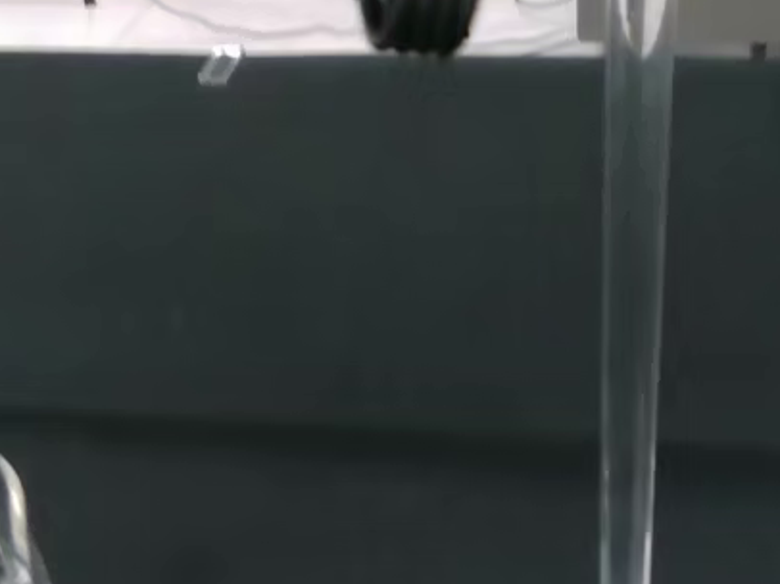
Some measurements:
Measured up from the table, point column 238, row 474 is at 0.0 cm.
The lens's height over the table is 32.8 cm.
